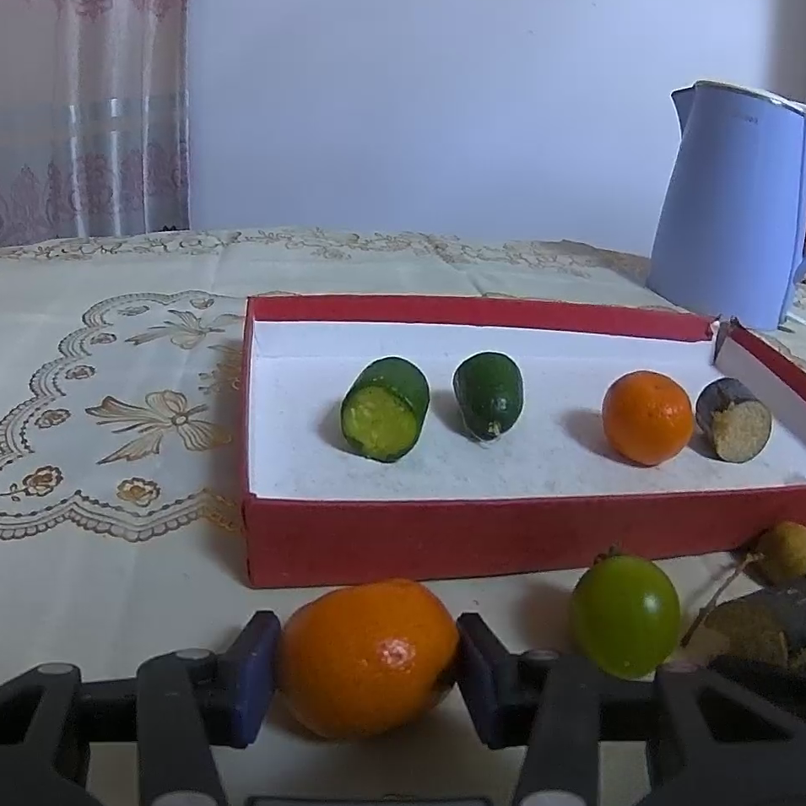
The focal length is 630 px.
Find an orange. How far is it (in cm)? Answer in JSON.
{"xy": [367, 654], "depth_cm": 12.2}
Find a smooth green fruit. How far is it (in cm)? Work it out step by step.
Position in the image: (386, 403)
Edges: (368, 458), (401, 358)
Apparent span = √((401 − 368)² + (458 − 358)²) = 105 px
Physical span ≈ 4.4 cm
Depth = focal length × physical span / apparent span = 630 × 4.4 / 105 = 26.4 cm
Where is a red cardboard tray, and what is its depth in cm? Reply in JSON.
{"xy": [423, 521], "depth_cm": 18.1}
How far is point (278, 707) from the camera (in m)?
0.153
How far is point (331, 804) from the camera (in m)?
0.062
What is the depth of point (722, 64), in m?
0.805
